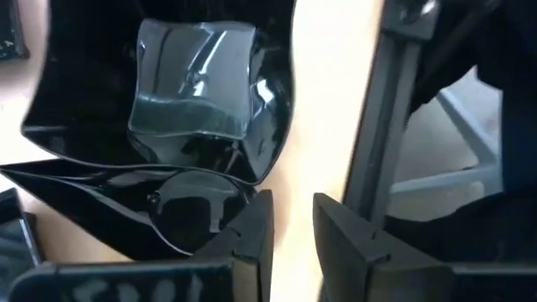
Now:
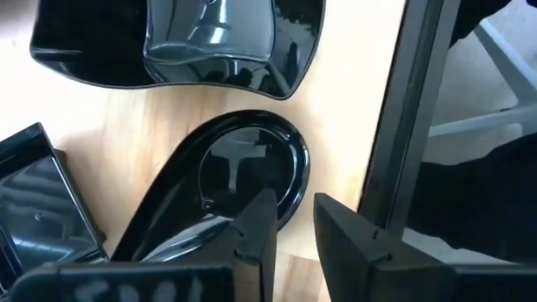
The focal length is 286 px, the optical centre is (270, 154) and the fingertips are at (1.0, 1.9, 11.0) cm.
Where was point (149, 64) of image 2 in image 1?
[133, 138]
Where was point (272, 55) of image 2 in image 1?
[248, 135]
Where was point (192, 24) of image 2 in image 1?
[175, 98]
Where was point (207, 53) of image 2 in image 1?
[189, 128]
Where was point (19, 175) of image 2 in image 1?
out of view
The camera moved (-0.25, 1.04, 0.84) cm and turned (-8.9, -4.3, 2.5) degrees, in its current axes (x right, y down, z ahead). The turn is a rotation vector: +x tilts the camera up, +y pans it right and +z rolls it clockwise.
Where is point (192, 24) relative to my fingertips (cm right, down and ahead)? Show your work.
In image 1: (175, 98)
Lens distortion: small
Corrected for the turn = (175, 98) rotated by (8.9, 4.3, -2.5) degrees = (192, 56)
Parallax in y = 56 - 24 = 32 px
Pixels from centre = 56 - 154 = -98 px
Depth = (focal length * move down - pixels from centre * move ahead) / parallax = (286 * 1.04 - (-98) * 0.84) / 32 = (297.44 - (-82.32)) / 32 = 379.76 / 32 = 11.9 cm
Right of the camera = (x - centre x) * depth / focal length = (192 - 270) * 11.9 / 286 = -3.2 cm
Down from the camera = (y - centre y) * depth / focal length = (24 - 154) * 11.9 / 286 = -5.4 cm
Offset = (right, down, depth) - fingertips = (-3.2, -5.4, 11.9) - (1.0, 1.9, 11.0) = (-4.2, -7.3, 0.9) cm
Is that point where the fingertips would close? no
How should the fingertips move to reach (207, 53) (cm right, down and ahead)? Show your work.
In image 1: (189, 128)
Lens distortion: small
Corrected for the turn = (189, 128) rotated by (8.9, 4.3, -2.5) degrees = (208, 86)
Parallax in y = 86 - 53 = 33 px
Pixels from centre = 86 - 154 = -68 px
Depth = (focal length * move down - pixels from centre * move ahead) / parallax = (286 * 1.04 - (-68) * 0.84) / 33 = (297.44 - (-57.12)) / 33 = 354.56 / 33 = 10.7 cm
Right of the camera = (x - centre x) * depth / focal length = (207 - 270) * 10.7 / 286 = -2.4 cm
Down from the camera = (y - centre y) * depth / focal length = (53 - 154) * 10.7 / 286 = -3.8 cm
Offset = (right, down, depth) - fingertips = (-2.4, -3.8, 10.7) - (1.0, 1.9, 11.0) = (-3.4, -5.7, -0.3) cm
Is that point where the fingertips would close? no
